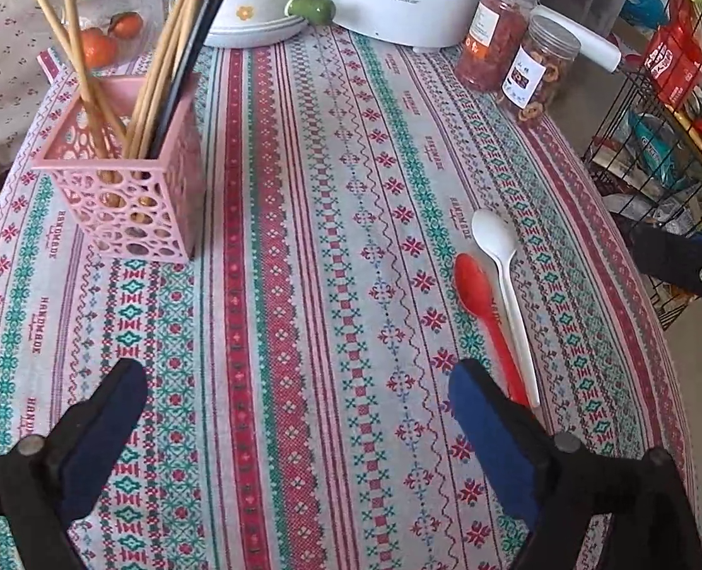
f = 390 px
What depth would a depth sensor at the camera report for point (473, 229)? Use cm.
Approximately 28.7 cm
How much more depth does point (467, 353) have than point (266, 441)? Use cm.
Approximately 4.7 cm
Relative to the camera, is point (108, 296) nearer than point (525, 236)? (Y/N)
Y
